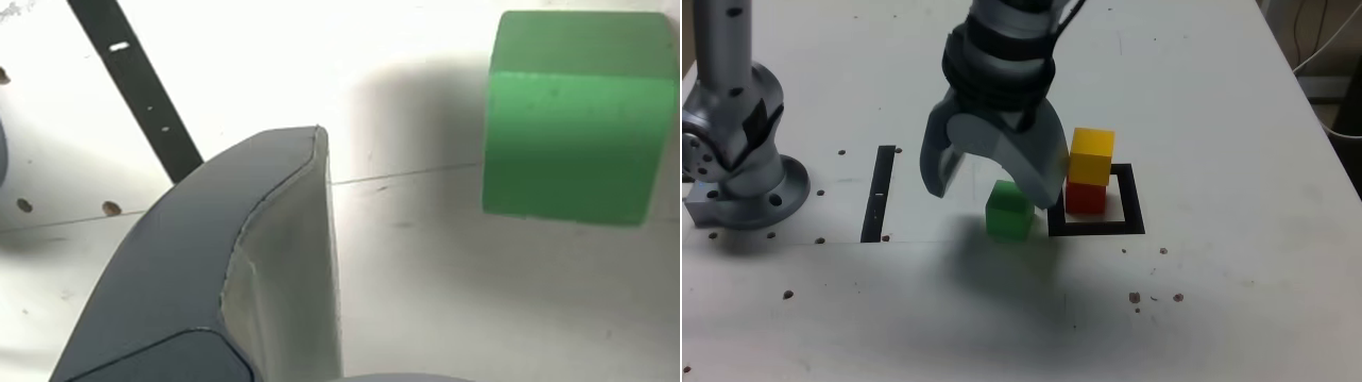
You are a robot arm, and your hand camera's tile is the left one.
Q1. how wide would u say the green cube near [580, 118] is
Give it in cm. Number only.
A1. 3.9

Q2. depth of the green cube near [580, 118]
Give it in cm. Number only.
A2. 13.6

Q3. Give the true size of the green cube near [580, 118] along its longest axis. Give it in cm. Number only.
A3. 5.5

